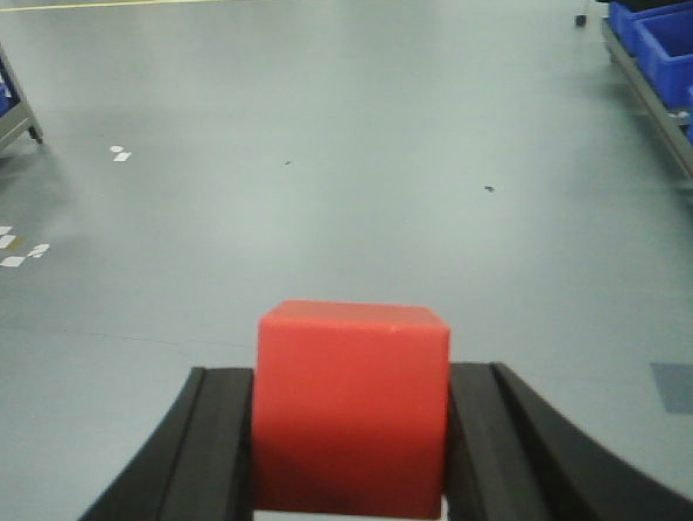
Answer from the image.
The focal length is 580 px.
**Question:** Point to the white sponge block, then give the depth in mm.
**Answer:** Not in view.

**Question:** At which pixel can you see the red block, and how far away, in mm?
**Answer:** (x=349, y=414), 102 millimeters

